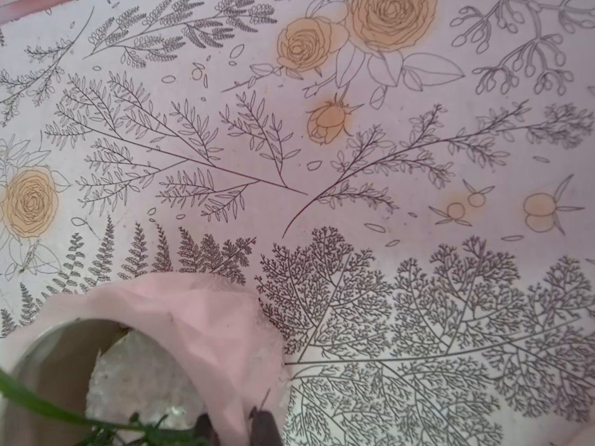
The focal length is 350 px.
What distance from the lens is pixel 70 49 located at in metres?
0.193

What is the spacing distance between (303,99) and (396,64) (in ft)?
0.145

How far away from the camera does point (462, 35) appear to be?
176mm

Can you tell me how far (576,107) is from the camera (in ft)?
0.555

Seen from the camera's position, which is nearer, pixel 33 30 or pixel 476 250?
pixel 476 250

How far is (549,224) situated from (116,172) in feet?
0.670

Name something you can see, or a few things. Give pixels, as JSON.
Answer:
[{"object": "potted gypsophila", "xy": [214, 321]}]

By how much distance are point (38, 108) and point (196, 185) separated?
117 mm

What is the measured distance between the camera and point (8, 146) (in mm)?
188

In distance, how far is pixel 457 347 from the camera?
0.159 m

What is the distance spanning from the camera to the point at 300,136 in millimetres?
175

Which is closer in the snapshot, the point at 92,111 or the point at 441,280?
the point at 441,280

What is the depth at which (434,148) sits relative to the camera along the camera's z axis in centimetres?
17.0

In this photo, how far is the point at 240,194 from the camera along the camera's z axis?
0.173 metres

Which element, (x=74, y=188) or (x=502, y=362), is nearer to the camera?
(x=502, y=362)

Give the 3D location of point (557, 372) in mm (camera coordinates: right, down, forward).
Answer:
(100, 56, 156)

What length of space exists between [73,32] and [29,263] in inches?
5.26

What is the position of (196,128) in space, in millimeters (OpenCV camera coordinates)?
(-55, -47, 180)
